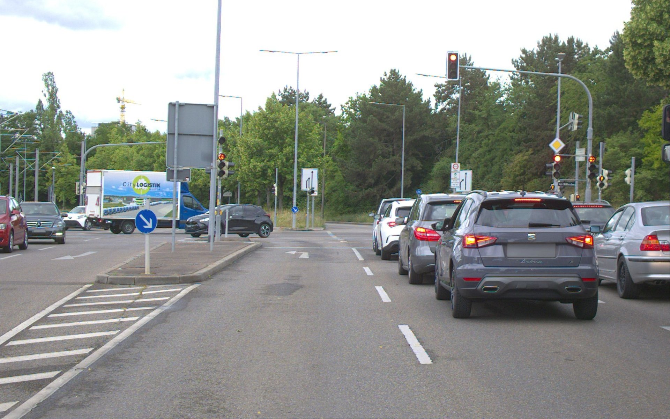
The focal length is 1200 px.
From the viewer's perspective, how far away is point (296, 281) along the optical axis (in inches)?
835

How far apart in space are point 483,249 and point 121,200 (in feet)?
164

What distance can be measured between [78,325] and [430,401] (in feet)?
19.2

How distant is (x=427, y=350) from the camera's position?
11.7 meters

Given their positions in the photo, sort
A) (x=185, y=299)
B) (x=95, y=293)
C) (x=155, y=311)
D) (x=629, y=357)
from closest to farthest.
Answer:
1. (x=629, y=357)
2. (x=155, y=311)
3. (x=185, y=299)
4. (x=95, y=293)

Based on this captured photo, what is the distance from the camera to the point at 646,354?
11.5 m

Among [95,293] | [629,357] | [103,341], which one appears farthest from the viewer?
[95,293]

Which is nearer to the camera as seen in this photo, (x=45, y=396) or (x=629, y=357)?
(x=45, y=396)

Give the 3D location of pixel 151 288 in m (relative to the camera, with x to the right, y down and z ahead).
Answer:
(-2.91, 1.33, 19.18)

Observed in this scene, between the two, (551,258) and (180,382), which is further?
(551,258)

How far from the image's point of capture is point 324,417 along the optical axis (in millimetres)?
8147

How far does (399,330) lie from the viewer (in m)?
13.3

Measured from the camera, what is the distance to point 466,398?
895cm

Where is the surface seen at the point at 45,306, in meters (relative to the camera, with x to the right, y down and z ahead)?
(-3.79, 1.33, 15.79)

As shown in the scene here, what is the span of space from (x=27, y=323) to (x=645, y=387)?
23.9 ft

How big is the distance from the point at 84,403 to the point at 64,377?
1.20 meters

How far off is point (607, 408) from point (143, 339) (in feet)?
17.5

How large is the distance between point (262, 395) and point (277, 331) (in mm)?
3952

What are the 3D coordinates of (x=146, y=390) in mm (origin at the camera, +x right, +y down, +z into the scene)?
(-1439, 1422, 9243)

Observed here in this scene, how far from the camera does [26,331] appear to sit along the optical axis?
12854 mm

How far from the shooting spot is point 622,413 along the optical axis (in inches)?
329

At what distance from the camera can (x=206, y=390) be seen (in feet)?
30.3

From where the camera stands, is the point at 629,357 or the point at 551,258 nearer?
the point at 629,357
